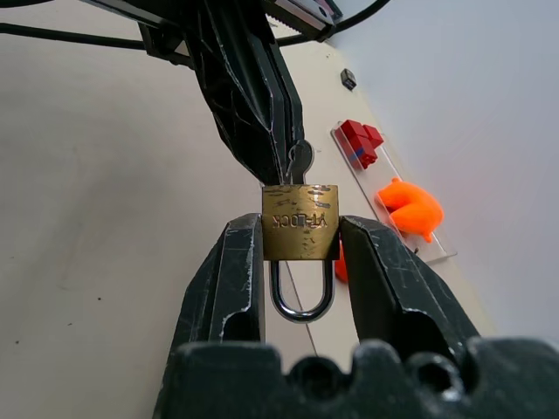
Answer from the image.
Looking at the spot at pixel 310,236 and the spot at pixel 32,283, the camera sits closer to the spot at pixel 310,236.
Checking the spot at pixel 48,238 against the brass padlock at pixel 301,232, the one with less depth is the brass padlock at pixel 301,232.
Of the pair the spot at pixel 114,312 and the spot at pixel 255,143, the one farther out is the spot at pixel 114,312.
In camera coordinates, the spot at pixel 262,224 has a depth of 0.11 metres.
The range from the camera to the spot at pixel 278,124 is 0.12 metres.
